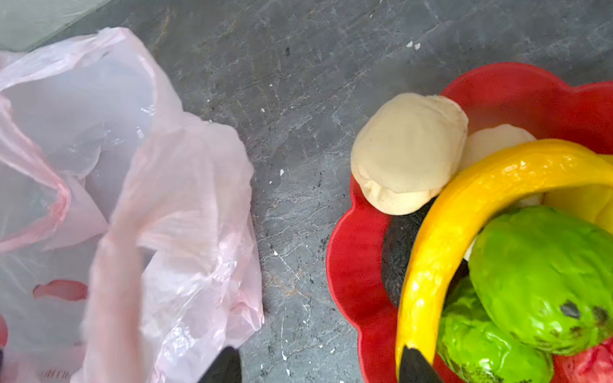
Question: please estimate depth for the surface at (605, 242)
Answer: 14.2 centimetres

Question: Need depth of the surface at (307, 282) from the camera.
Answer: 32.8 centimetres

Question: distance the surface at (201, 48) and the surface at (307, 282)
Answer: 29.1 centimetres

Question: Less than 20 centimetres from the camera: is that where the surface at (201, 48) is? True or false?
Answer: false

